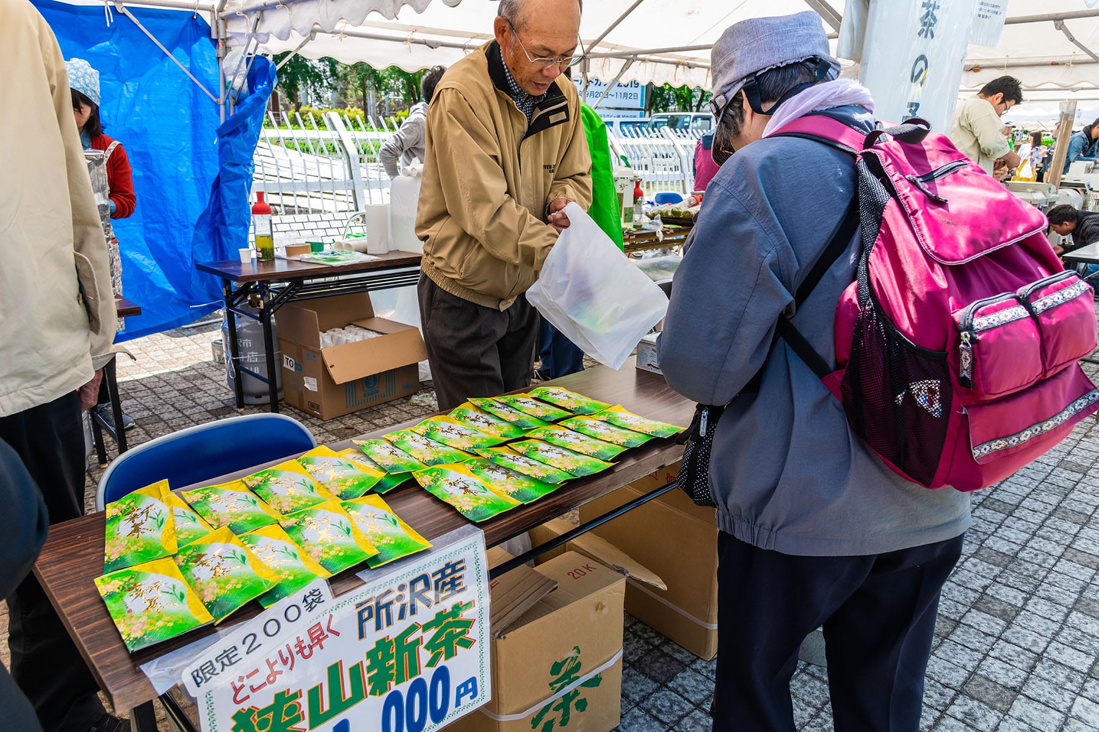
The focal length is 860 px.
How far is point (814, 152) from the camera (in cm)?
125.3
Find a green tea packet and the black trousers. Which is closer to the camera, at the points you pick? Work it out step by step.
Green tea packet: pixel (151, 602), depth ≈ 117.5 cm
Black trousers: pixel (475, 344), depth ≈ 208.3 cm
Comparison: 117.5 < 208.3
Answer: green tea packet
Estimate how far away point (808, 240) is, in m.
1.251
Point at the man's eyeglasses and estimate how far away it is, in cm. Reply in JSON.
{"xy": [547, 60], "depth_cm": 184.9}
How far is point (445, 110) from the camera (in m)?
1.857
